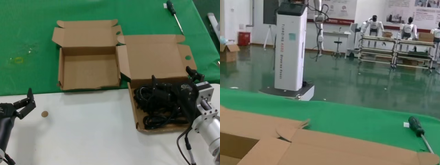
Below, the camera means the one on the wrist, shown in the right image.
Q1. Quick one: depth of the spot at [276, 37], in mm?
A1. Approximately 2489 millimeters.

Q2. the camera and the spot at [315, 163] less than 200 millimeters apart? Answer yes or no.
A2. no

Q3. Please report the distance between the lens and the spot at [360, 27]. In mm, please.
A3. I'd estimate 6385 millimeters.

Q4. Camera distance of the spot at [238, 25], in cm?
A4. It's 687.9 centimeters away.

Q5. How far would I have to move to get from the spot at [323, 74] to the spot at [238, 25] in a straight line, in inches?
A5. Approximately 147.0 inches.

